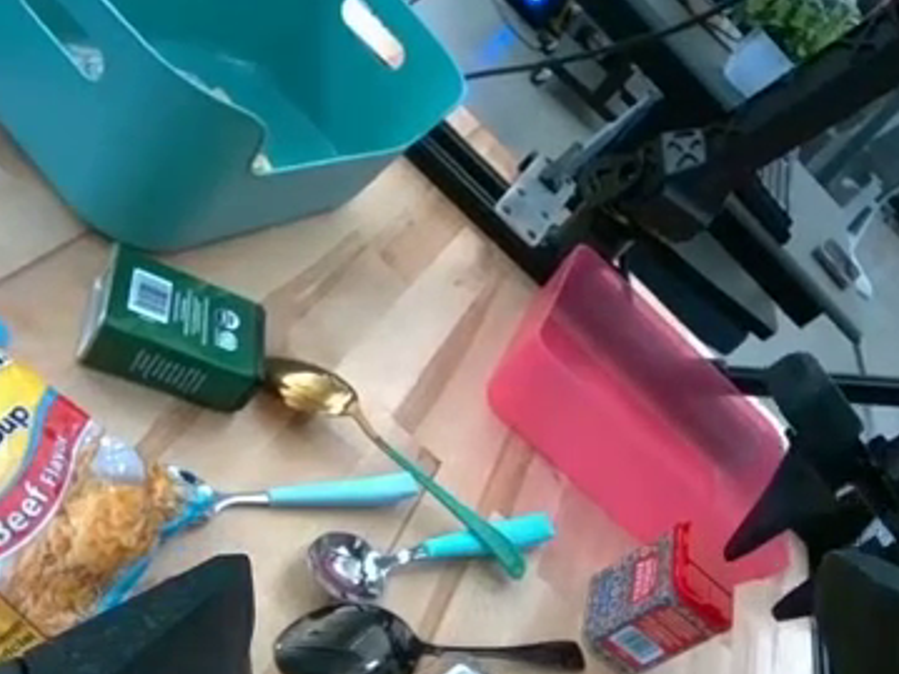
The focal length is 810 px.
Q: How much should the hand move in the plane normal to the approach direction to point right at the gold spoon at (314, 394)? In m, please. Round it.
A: left: 0.09 m; down: 0.07 m
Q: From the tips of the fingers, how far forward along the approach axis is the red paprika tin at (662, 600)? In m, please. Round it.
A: 0.32 m
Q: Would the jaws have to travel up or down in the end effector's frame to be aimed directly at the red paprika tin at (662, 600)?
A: down
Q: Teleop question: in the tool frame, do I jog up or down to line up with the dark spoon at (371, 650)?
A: down
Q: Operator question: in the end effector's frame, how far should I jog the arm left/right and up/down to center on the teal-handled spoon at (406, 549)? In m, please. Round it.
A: left: 0.04 m; down: 0.15 m
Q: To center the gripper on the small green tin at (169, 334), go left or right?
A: left
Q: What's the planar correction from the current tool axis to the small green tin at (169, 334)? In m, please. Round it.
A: left: 0.15 m; down: 0.03 m
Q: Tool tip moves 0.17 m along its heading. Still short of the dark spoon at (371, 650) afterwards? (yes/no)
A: yes
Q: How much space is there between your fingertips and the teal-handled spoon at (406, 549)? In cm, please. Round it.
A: 33 cm
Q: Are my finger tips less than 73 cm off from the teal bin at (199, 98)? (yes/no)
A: yes
